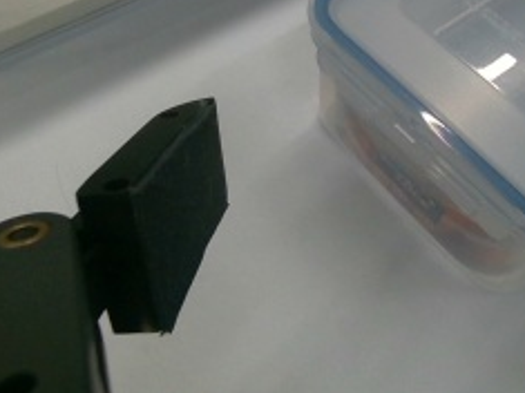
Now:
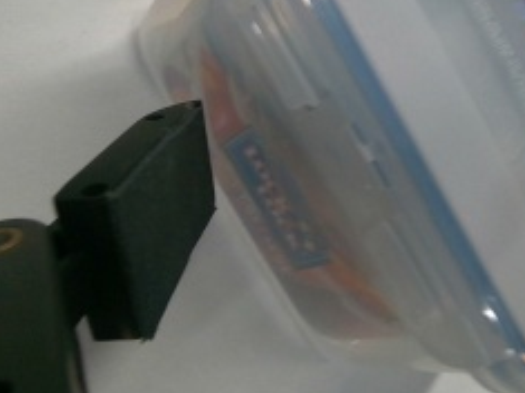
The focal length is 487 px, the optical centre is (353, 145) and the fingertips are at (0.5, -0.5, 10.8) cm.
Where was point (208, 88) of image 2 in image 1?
[353, 129]
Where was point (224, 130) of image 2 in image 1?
[369, 149]
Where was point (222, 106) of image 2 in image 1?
[363, 136]
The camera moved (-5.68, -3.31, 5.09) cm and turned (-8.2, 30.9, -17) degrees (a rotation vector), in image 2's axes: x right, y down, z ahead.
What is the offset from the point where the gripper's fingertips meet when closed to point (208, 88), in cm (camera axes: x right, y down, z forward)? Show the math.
Same point in image 1: (353, 129)
Lens distortion: small
With the camera's turn undone = (353, 129) rotated by (8.2, -30.9, 17) degrees = (81, 6)
Parallax in x = 81 - 208 = -127 px
Pixels from centre = 81 - 353 = -272 px
Depth = (focal length * move right - pixels from centre * move ahead) / parallax = (487 * (-5.68) - (-272) * 5.09) / (-127) = (-2766.16 - (-1384.48)) / (-127) = -1381.68 / (-127) = 10.9 cm
Right of the camera = (x - centre x) * depth / focal length = (208 - 353) * 10.9 / 487 = -3.2 cm
Down from the camera = (y - centre y) * depth / focal length = (88 - 145) * 10.9 / 487 = -1.3 cm
Offset = (right, down, depth) - fingertips = (-3.2, -1.3, 10.9) - (0.5, -0.5, 10.8) = (-3.7, -0.8, 0.1) cm
Between the fingers? maybe
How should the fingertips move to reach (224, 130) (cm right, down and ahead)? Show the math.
Same point in image 1: (369, 149)
Lens distortion: small
With the camera's turn undone = (369, 149) rotated by (8.2, -30.9, 17) degrees = (95, 35)
Parallax in x = 95 - 224 = -129 px
Pixels from centre = 95 - 353 = -258 px
Depth = (focal length * move right - pixels from centre * move ahead) / parallax = (487 * (-5.68) - (-258) * 5.09) / (-129) = (-2766.16 - (-1313.22)) / (-129) = -1452.94 / (-129) = 11.3 cm
Right of the camera = (x - centre x) * depth / focal length = (224 - 353) * 11.3 / 487 = -3.0 cm
Down from the camera = (y - centre y) * depth / focal length = (130 - 145) * 11.3 / 487 = -0.3 cm
Offset = (right, down, depth) - fingertips = (-3.0, -0.3, 11.3) - (0.5, -0.5, 10.8) = (-3.5, 0.2, 0.5) cm
Between the fingers? maybe
